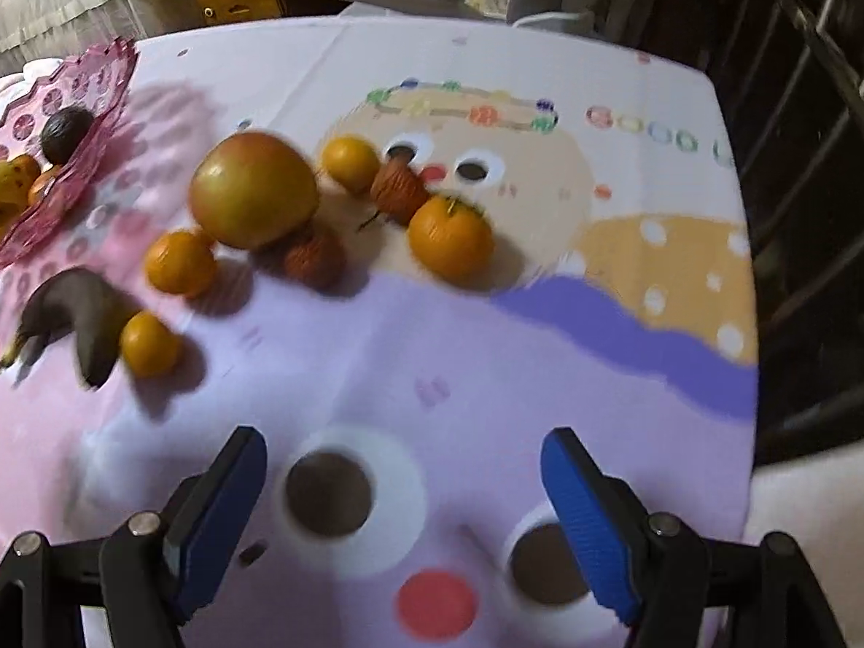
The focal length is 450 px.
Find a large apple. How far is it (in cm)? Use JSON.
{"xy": [254, 188], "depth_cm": 18.3}
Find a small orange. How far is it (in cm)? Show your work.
Location: (452, 241)
Opposite edges: (412, 219), (490, 258)
Apparent size = √((490 - 412)² + (258 - 219)²) = 87 px
True size ≈ 4.0 cm
Distance from the camera = focal length · true size / apparent size = 450 · 4.0 / 87 = 20.7 cm
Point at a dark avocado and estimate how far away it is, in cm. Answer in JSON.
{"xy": [63, 133], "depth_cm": 26.0}
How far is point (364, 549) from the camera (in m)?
0.17
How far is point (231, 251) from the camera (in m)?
0.24
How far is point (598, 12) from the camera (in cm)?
43.0
